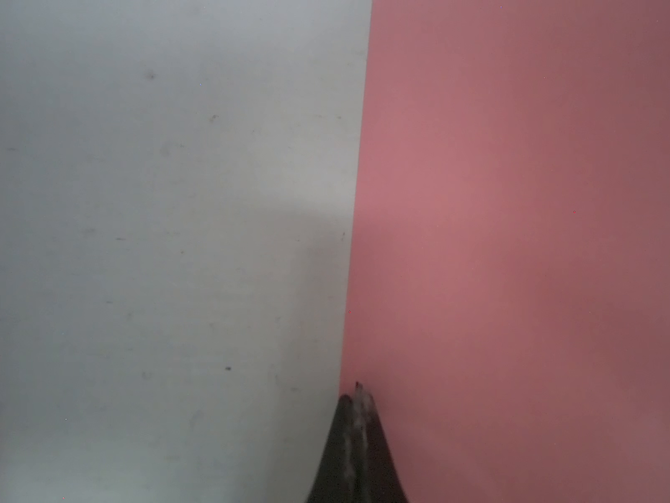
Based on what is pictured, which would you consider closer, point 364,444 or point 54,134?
point 364,444

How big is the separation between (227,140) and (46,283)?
69 mm

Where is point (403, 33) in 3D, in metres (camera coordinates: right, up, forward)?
(0.024, 0.072, 0.097)

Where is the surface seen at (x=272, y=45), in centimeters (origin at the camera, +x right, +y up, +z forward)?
(-2.1, 6.7, 9.8)

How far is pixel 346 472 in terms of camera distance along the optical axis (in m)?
0.066

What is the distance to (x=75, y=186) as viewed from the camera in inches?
3.71

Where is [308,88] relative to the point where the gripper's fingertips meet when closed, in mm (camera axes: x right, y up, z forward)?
(-15, 101, 1)

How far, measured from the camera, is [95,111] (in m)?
0.096

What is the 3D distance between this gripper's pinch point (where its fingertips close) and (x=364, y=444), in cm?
2.4

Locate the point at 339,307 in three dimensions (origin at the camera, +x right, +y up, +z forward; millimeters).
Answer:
(2, -17, 92)

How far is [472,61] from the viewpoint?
0.097m

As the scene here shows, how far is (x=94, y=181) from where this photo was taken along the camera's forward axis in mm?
94

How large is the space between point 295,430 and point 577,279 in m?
0.110

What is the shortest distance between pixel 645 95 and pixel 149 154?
0.590 feet

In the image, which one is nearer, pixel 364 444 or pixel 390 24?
pixel 364 444

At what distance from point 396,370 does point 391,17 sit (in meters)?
0.116

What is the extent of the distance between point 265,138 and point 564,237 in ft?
0.366

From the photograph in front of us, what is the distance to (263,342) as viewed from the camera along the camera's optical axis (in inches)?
3.60

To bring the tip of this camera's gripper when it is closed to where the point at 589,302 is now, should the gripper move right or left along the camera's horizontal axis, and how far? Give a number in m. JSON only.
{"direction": "right", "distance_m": 0.088}

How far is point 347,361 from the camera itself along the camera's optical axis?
93 millimetres

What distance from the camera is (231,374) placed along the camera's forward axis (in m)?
0.091

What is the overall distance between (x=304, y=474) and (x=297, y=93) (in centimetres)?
11.5

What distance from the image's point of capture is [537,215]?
98 millimetres
